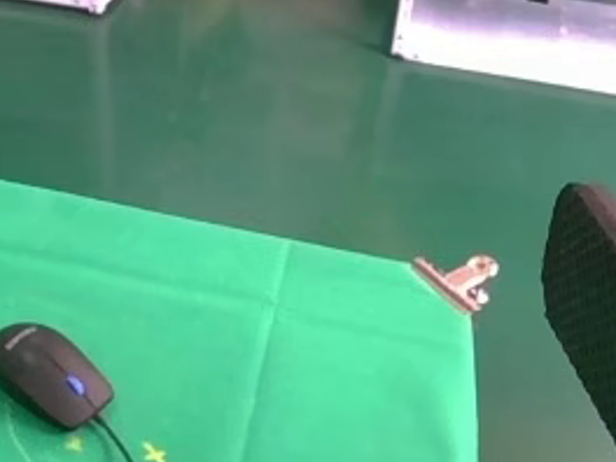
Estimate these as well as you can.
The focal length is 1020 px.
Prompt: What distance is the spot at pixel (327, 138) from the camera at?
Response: 89.2 inches

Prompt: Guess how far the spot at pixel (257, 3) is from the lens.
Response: 108.3 inches

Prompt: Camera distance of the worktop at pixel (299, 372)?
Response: 31.0 inches

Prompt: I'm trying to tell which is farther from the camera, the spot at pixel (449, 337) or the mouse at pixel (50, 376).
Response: the spot at pixel (449, 337)

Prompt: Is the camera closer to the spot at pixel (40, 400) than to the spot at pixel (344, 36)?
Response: yes

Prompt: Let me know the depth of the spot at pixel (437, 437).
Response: 29.9 inches

